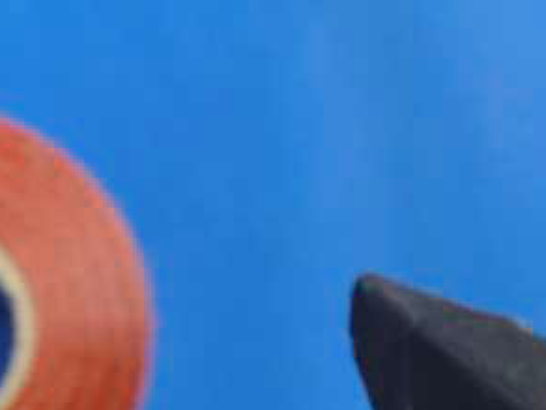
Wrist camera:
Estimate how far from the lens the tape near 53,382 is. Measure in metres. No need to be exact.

approximately 0.19 m

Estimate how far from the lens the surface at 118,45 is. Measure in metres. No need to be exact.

approximately 0.23 m

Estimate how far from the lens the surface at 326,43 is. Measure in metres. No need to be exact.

approximately 0.24 m

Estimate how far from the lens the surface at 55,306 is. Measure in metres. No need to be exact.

approximately 0.20 m

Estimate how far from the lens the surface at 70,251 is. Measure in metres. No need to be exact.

approximately 0.20 m

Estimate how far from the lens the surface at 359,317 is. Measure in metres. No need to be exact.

approximately 0.16 m

